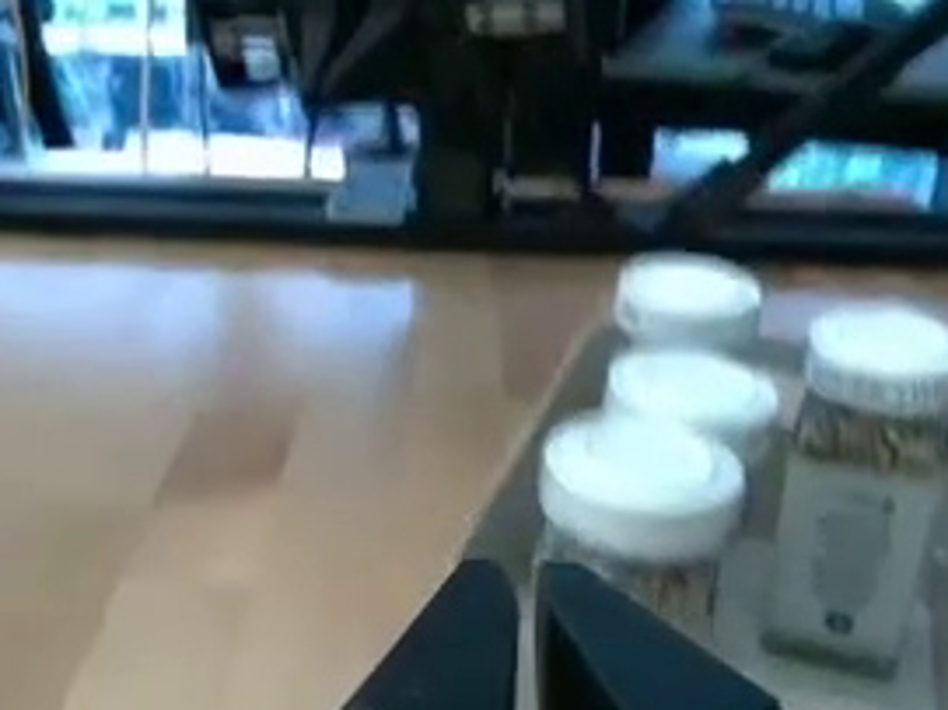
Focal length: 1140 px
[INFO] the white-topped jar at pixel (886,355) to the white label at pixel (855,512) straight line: 4.8 cm
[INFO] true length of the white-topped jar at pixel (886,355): 11.3 cm
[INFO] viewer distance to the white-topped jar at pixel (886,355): 31.3 cm
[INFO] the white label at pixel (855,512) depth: 33.0 cm
